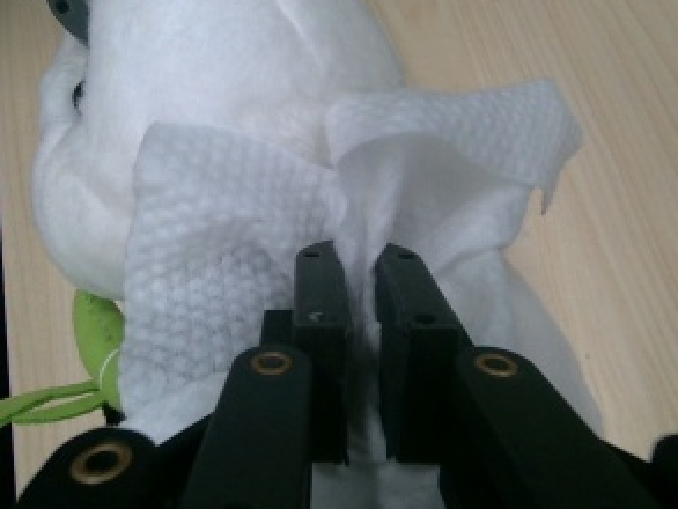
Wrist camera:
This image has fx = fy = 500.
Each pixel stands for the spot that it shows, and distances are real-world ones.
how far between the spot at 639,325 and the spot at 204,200 about 23cm
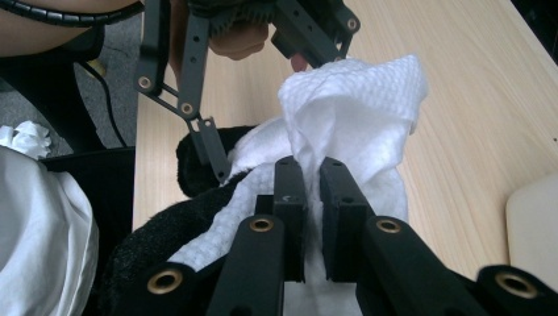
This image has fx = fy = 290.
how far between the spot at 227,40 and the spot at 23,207 about 32cm
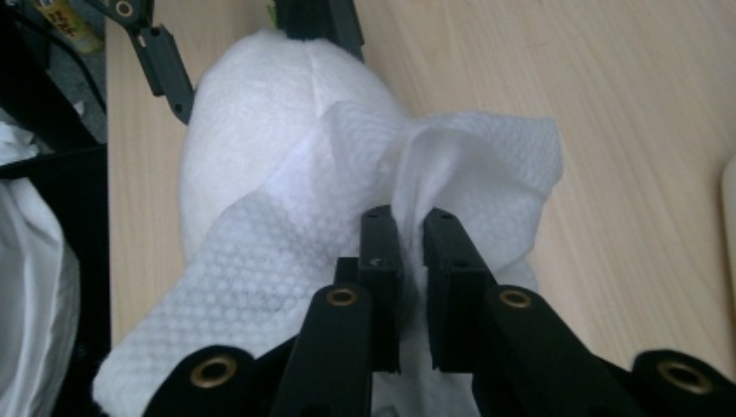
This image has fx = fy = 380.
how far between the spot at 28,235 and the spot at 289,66 about 30cm
